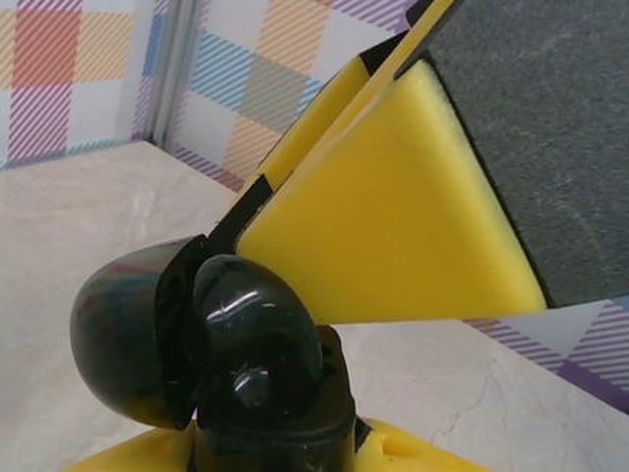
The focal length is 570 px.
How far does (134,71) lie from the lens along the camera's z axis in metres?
0.776

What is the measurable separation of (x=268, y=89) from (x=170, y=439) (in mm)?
742

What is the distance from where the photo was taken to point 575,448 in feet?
1.738

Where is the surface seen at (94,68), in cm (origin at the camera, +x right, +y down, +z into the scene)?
(-28.3, -21.5, 70.6)

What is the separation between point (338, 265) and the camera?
7.9 centimetres

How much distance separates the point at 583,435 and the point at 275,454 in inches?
22.82

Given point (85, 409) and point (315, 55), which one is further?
point (315, 55)

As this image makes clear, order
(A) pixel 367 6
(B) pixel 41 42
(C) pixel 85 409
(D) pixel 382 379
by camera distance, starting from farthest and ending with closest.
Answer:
1. (A) pixel 367 6
2. (B) pixel 41 42
3. (D) pixel 382 379
4. (C) pixel 85 409

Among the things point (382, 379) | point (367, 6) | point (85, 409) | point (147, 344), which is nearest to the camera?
point (147, 344)

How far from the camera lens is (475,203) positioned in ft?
0.227

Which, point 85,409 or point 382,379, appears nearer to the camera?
point 85,409

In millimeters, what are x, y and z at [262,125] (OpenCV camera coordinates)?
(-74, -156, 802)

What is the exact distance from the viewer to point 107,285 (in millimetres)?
67

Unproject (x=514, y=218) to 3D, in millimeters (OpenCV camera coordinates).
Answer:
(24, -2, 70)

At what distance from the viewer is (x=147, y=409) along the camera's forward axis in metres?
0.065

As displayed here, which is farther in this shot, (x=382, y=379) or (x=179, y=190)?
(x=179, y=190)

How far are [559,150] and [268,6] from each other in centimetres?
74.2

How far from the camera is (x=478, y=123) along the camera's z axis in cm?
6.8

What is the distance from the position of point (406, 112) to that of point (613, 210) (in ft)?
0.095

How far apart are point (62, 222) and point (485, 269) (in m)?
0.563

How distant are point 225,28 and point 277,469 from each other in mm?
797

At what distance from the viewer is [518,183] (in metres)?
0.070

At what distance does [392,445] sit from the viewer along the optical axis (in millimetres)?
79
